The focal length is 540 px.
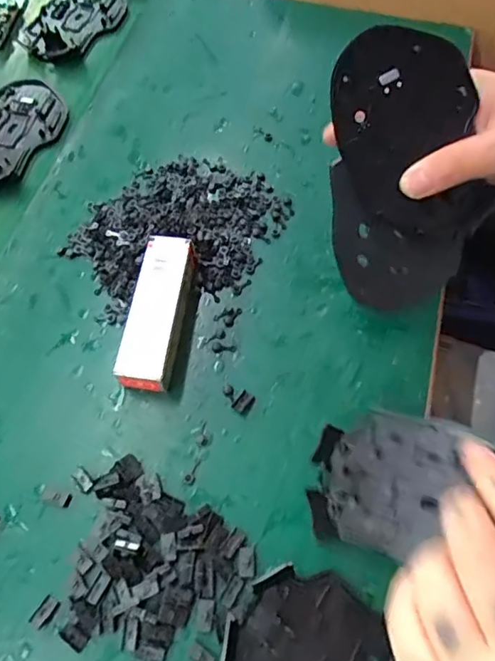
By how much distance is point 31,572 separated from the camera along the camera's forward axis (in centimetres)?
30.1

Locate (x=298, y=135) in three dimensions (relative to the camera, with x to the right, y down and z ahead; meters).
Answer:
(0.040, -0.154, 0.410)

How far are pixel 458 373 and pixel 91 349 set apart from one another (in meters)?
0.32

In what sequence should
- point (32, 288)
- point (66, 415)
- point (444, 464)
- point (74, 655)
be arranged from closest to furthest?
point (444, 464)
point (74, 655)
point (66, 415)
point (32, 288)

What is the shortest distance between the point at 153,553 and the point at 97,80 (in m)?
0.37

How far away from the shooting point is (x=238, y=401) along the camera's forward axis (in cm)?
33.0

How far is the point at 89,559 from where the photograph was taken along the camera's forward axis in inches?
11.74

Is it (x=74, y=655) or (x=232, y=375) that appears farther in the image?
(x=232, y=375)

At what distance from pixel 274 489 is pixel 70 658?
0.13 metres

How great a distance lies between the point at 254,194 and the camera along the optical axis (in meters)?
0.39

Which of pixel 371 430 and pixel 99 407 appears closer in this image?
pixel 371 430

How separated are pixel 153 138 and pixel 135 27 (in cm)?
14.4

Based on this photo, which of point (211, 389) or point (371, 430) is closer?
point (371, 430)

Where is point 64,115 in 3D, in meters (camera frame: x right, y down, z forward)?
(-0.151, -0.177, 0.434)

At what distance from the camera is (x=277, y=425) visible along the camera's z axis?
323 millimetres

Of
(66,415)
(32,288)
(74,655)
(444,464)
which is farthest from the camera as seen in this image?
(32,288)

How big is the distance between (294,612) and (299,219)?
24.2cm

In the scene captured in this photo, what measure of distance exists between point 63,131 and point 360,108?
0.27m

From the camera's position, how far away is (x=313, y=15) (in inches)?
18.25

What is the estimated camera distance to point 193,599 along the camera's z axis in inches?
11.35

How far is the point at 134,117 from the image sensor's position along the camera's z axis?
16.66 inches

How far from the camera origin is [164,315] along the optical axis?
12.68 inches

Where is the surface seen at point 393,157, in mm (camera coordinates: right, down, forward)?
(79, -93, 277)
